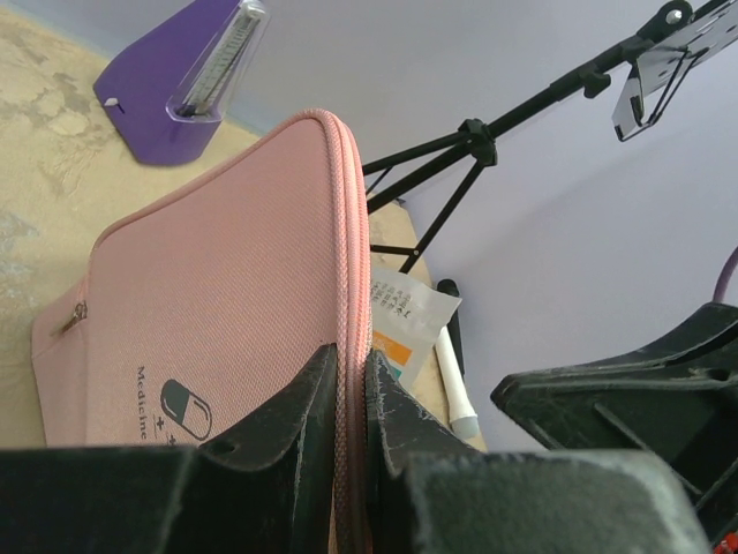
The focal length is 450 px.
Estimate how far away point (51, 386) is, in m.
0.308
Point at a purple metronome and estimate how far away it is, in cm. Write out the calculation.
Location: (165, 91)
Endpoints: (119, 131), (262, 34)
Apparent span = √((262 - 119)² + (131 - 34)²) = 173 px
Actual span ≈ 18.4 cm
Depth = focal length · actual span / apparent span = 450 · 18.4 / 173 = 47.9 cm
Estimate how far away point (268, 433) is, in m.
0.079
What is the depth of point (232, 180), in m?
0.207
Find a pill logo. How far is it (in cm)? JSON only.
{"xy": [182, 406], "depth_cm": 18.2}
